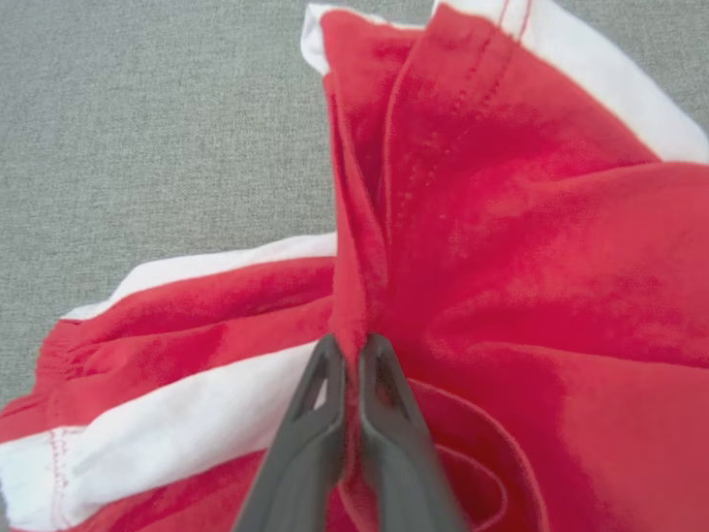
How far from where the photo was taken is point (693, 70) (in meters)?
0.170

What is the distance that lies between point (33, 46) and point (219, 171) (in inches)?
5.34

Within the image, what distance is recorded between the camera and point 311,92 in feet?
0.630

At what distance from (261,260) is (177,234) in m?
0.058

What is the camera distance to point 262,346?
0.117 m

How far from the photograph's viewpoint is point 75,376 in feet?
0.375

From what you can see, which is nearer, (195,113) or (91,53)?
(195,113)

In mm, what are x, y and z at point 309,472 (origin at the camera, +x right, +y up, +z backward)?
(-6, -29, -66)

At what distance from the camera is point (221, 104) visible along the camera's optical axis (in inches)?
7.83

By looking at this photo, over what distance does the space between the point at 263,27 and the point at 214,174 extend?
7.4 centimetres

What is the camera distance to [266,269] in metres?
0.135

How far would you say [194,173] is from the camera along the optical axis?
7.41 inches

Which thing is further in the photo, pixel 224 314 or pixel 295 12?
pixel 295 12

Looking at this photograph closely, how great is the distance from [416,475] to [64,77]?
0.794 feet

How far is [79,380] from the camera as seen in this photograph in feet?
0.369

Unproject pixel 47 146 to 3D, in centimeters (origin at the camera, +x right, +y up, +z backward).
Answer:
(-13.1, 5.1, -20.8)

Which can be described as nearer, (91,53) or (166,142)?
(166,142)
